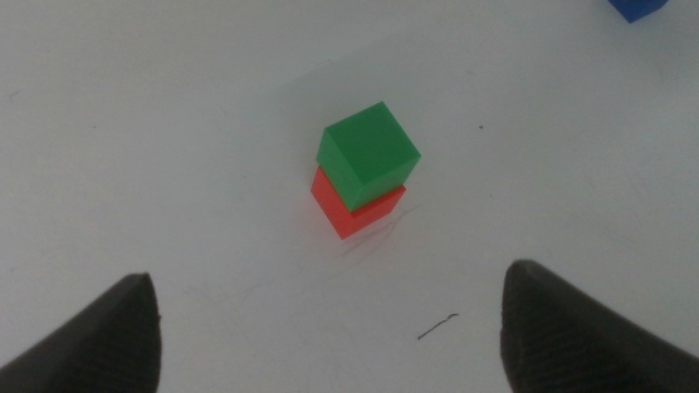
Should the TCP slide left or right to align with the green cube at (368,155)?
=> right
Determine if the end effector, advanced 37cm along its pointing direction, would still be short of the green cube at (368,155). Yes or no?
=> no
